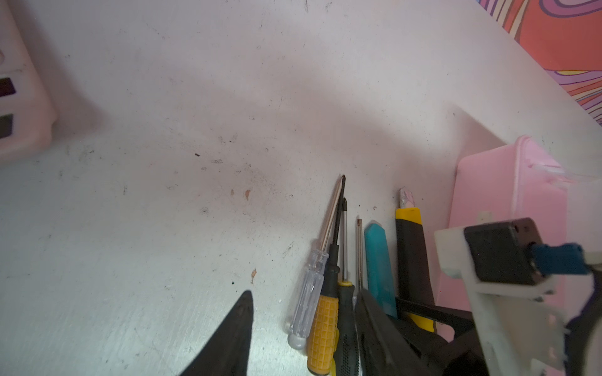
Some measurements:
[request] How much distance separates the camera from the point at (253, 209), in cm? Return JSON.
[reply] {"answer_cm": 18.1}
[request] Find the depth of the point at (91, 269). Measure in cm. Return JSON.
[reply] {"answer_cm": 13.8}
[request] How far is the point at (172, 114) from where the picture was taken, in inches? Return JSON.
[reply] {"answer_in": 6.5}
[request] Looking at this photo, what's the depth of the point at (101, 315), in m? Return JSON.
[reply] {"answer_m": 0.138}
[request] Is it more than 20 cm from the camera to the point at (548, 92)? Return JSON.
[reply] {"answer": true}
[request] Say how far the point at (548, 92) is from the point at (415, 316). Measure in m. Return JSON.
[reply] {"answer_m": 0.549}
